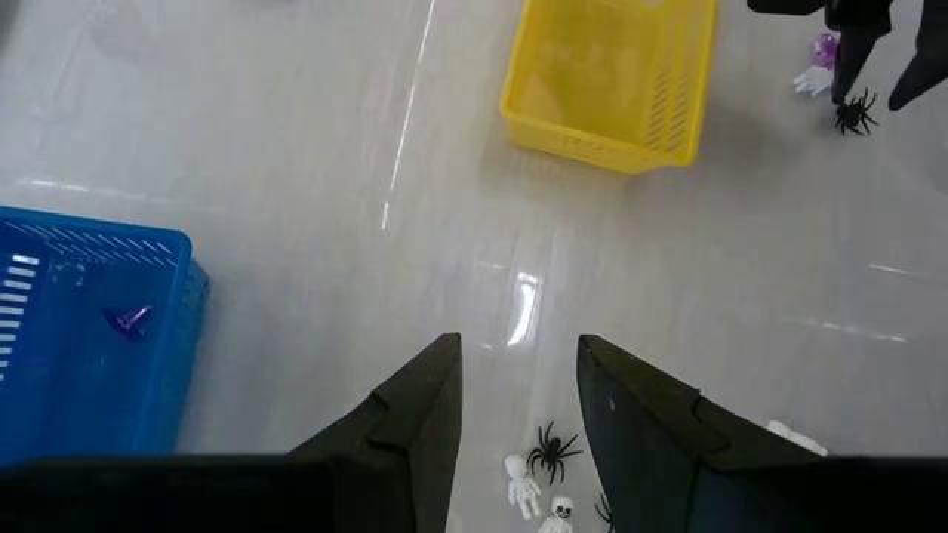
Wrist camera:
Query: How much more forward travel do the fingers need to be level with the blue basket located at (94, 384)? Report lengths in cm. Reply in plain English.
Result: Only counting the approach direction, the blue basket located at (94, 384) is forward of the fingertip plane by 12.9 cm.
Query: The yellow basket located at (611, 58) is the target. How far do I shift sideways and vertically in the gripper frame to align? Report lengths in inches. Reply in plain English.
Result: The alignment correction needed for the yellow basket located at (611, 58) in the gripper frame is 3.2 in right and 3.2 in up.
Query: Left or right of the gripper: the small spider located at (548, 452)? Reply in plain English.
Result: In the photo, the small spider located at (548, 452) is found to the right of the gripper.
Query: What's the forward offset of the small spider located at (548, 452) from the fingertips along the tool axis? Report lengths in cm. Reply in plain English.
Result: In the gripper's forward direction, the gap from the tips to the small spider located at (548, 452) measures 13.5 cm.
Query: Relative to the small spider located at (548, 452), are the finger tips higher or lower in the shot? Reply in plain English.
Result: The finger tips are higher in the shot.
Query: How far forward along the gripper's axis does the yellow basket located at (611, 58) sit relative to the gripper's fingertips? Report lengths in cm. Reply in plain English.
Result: The remaining forward travel before the fingers are even with the yellow basket located at (611, 58) is 26.6 cm.
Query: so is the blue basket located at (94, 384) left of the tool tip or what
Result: Yes
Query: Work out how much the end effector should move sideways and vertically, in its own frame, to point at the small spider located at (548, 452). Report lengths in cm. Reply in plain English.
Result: To center the small spider located at (548, 452) on the tool axis, the gripper moves 3.1 cm right and 14.3 cm down.
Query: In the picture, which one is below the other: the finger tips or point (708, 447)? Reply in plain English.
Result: In the picture, point (708, 447) is below the finger tips.
